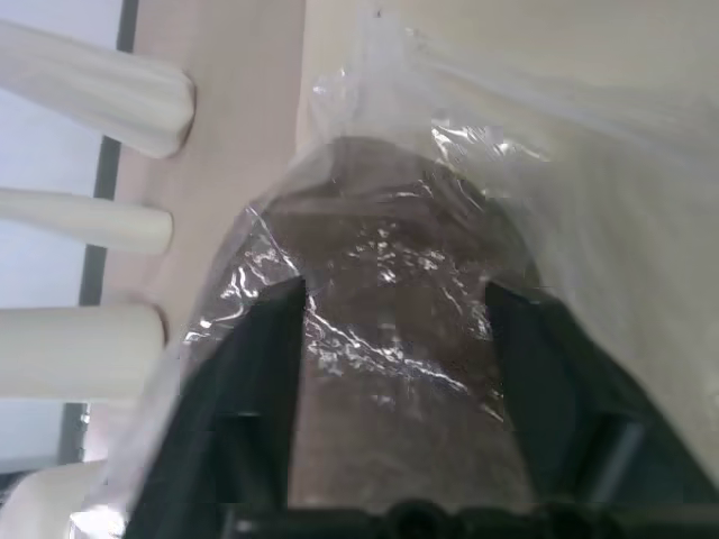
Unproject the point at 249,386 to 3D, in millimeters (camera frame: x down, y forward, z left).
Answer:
(17, 67, 17)

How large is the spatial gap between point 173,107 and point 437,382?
0.332m

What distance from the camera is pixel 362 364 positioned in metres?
0.112

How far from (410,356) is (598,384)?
4.8 centimetres

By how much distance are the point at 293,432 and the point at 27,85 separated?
1.166ft

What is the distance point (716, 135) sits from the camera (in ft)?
0.326

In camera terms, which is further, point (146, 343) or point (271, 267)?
point (146, 343)

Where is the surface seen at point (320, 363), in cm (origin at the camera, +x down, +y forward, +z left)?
(2.3, 11.3, 1.0)

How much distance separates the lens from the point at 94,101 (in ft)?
1.065

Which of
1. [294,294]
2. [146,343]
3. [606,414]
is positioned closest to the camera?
[606,414]

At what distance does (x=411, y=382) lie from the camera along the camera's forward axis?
4.21 inches

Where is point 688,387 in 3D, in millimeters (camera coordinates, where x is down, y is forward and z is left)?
(23, 87, -66)

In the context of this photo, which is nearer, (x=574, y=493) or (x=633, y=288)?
(x=574, y=493)

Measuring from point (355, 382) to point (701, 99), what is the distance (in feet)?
0.350

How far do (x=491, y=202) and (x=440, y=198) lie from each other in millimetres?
13

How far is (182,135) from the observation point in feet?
1.177

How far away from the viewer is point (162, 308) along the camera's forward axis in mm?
340

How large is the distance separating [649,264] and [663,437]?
4.9cm

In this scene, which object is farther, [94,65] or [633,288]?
[94,65]

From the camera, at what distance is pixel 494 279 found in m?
0.106

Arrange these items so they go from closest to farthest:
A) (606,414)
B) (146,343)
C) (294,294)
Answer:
(606,414), (294,294), (146,343)

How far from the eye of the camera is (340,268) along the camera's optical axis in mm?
119

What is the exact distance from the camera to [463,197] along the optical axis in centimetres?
12.0
